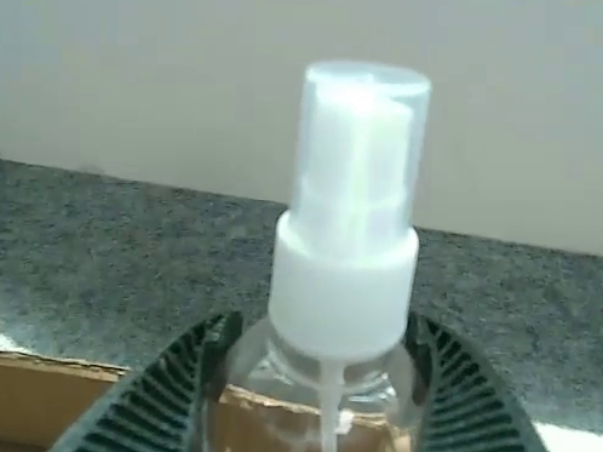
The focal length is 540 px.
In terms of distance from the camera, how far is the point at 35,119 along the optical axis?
11.84 inches

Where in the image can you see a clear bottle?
(317, 415)

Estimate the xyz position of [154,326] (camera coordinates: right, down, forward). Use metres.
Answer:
(-0.060, 0.041, 0.226)

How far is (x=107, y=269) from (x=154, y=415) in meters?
0.17

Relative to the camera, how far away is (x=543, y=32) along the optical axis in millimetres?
229

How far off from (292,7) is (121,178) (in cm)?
13.8

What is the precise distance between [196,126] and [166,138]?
0.065 ft

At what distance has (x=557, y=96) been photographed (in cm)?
24.2

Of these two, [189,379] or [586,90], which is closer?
[189,379]

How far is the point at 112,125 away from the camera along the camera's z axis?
29.4 centimetres

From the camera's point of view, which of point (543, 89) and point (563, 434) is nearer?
point (563, 434)

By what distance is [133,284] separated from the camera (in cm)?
24.5

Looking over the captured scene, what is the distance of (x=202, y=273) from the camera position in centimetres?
25.3

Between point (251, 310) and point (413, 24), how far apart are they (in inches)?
5.62

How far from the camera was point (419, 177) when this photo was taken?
0.28 meters

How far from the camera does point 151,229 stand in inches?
10.87

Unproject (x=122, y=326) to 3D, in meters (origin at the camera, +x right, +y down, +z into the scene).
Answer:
(-0.073, 0.041, 0.225)
